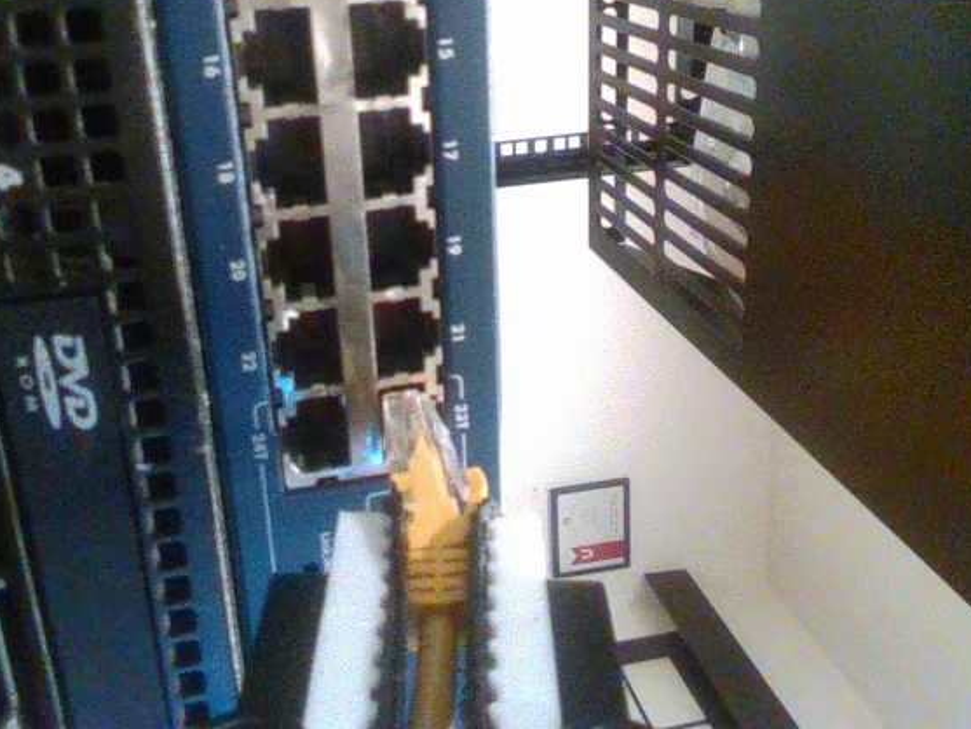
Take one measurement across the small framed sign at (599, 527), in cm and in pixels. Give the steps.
Actual span ~ 21.5 cm
Edge pixels: (552, 529), (628, 526)
Span in the image = sqrt((628 - 552)**2 + (529 - 526)**2) = 76 px
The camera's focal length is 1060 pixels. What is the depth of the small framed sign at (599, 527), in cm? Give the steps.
Depth = focal length * actual span / span in the image = 1060 * 21.5 / 76 = 299.9 cm
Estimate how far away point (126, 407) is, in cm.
14.3
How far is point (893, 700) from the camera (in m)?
2.58
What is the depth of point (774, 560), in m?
3.04
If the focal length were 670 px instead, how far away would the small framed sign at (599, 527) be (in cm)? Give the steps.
Depth = focal length * actual span / span in the image = 670 * 21.5 / 76 = 189.5 cm
